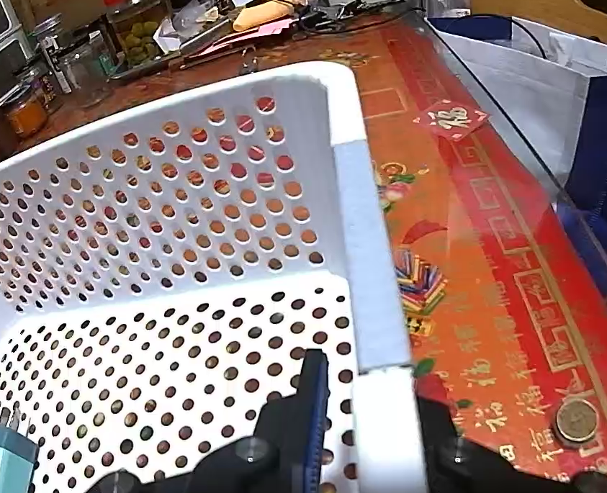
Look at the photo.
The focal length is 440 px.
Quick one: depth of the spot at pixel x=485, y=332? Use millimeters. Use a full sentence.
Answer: Looking through the camera, the spot at pixel x=485, y=332 is about 211 mm away.
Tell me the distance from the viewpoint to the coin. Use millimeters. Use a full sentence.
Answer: The coin has a depth from the camera of 161 mm.
